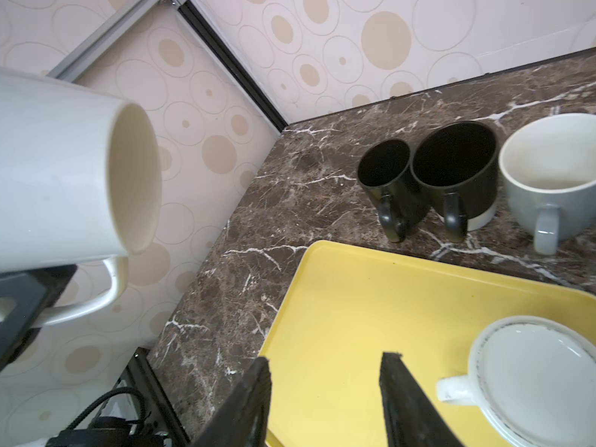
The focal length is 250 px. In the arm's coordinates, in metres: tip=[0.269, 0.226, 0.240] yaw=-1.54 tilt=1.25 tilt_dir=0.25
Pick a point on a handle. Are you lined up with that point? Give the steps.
Handle: at (455, 215)
Spot straight below the gripper: (454, 418)
Gap right in the picture ≈ 0.067 m
Gap up in the picture ≈ 0.147 m
Picture right, in the arm's axes = (cos(yaw), sin(yaw)) = (cos(-1.54), sin(-1.54)) = (0.031, -1.000)
Picture up, in the arm's axes = (-sin(yaw), cos(yaw)) = (1.000, 0.031)
Move = gap right × picture right + gap up × picture up = 0.067 × (0.031, -1.000) + 0.147 × (1.000, 0.031) = (0.149, -0.062) m
Goal = tip + move = (0.269, 0.226) + (0.149, -0.062) = (0.418, 0.164) m
Length of the move = √(0.149² + (-0.062)²) = 0.161 m
Lined up (within 0.02 m)? 0.161 ≥ 0.02, so no
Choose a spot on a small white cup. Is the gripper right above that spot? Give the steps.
Small white cup: at (545, 387)
Spot straight below the gripper: (454, 418)
Gap right in the picture ≈ 0.074 m
Gap up in the picture ≈ 0.006 m
Picture right, in the arm's axes = (cos(yaw), sin(yaw)) = (cos(-1.54), sin(-1.54)) = (0.031, -1.000)
Picture up, in the arm's axes = (-sin(yaw), cos(yaw)) = (1.000, 0.031)
Move = gap right × picture right + gap up × picture up = 0.074 × (0.031, -1.000) + 0.006 × (1.000, 0.031) = (0.008, -0.074) m
Goal = tip + move = (0.269, 0.226) + (0.008, -0.074) = (0.277, 0.152) m
Length of the move = √(0.008² + (-0.074)²) = 0.074 m
Lined up (within 0.02 m)? 0.074 ≥ 0.02, so no
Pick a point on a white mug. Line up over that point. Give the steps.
White mug: at (563, 158)
Spot straight below the gripper: (454, 418)
Gap right in the picture ≈ 0.170 m
Gap up in the picture ≈ 0.173 m
Picture right, in the arm's axes = (cos(yaw), sin(yaw)) = (cos(-1.54), sin(-1.54)) = (0.031, -1.000)
Picture up, in the arm's axes = (-sin(yaw), cos(yaw)) = (1.000, 0.031)
Move = gap right × picture right + gap up × picture up = 0.170 × (0.031, -1.000) + 0.173 × (1.000, 0.031) = (0.178, -0.165) m
Goal = tip + move = (0.269, 0.226) + (0.178, -0.165) = (0.447, 0.061) m
Length of the move = √(0.178² + (-0.165)²) = 0.243 m
Lined up before the move (within 0.02 m)? 0.243 ≥ 0.02, so no
